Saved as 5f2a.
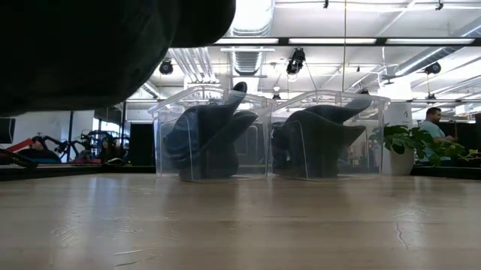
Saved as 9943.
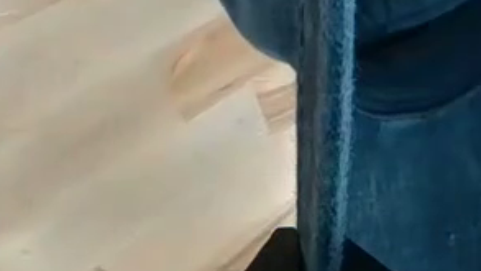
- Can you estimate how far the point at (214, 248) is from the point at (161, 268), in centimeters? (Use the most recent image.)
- A straight line from the point at (161, 268) to the point at (214, 248) would be 3.7 cm long.
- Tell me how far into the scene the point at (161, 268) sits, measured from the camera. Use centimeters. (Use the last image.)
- The point at (161, 268) lies at roughly 31.9 cm from the camera.
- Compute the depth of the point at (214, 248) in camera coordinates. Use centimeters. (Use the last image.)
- Judging by eye, the point at (214, 248) is 33.8 cm from the camera.
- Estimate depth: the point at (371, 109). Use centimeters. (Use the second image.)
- From the lens, the point at (371, 109) is about 16.0 cm away.
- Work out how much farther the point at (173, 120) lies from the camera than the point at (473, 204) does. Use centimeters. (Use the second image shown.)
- The additional distance from the camera to the point at (173, 120), beyond the point at (473, 204), is 13.3 cm.
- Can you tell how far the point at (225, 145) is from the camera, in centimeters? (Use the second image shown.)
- From where the picture was taken, the point at (225, 145) is about 32.5 cm away.
